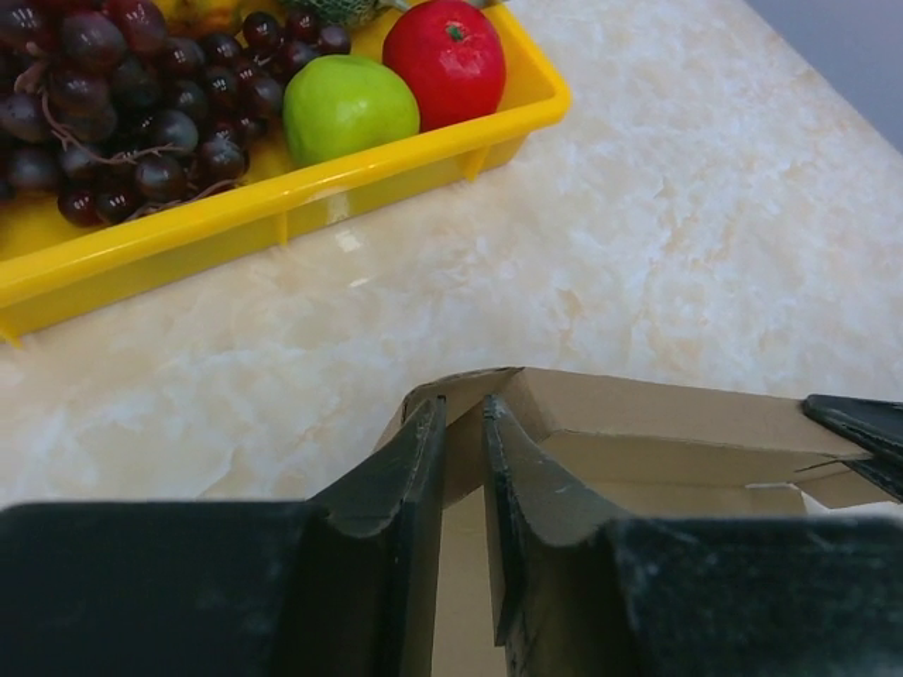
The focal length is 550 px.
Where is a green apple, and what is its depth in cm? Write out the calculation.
Location: (346, 106)
Endpoints: (283, 120), (406, 85)
Size in pixels = √((406 − 283)² + (120 − 85)²) = 128 px
Physical size ≈ 6.5 cm
Depth = focal length × physical size ÷ size in pixels = 550 × 6.5 ÷ 128 = 27.9 cm
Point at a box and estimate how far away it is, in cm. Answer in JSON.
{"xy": [584, 415], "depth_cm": 14.8}
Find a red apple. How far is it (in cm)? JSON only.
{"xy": [443, 48], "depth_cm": 30.0}
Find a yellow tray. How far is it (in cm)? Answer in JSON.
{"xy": [64, 271], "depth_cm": 20.6}
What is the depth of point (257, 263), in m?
0.295
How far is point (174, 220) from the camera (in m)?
0.222
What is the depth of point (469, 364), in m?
0.307
